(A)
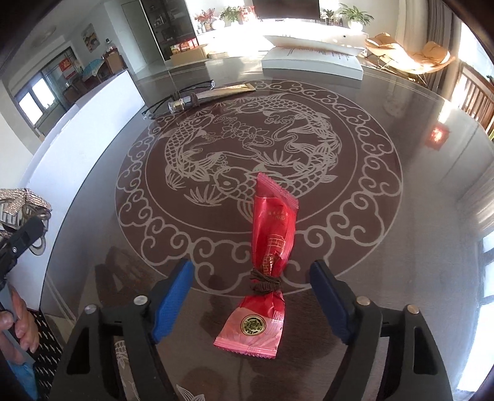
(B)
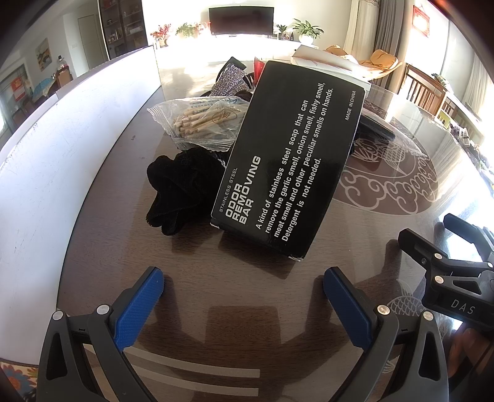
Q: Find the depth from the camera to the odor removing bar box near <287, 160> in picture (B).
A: 8 cm.
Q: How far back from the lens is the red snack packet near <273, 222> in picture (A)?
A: 11 cm.
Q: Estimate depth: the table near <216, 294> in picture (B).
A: 10 cm.
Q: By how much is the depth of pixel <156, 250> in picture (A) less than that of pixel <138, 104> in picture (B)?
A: 7 cm.
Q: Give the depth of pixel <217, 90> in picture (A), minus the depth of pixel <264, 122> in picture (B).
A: 16 cm.
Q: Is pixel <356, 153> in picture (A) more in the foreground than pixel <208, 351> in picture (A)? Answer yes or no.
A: No.
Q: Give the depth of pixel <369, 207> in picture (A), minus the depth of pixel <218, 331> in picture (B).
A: 4 cm.
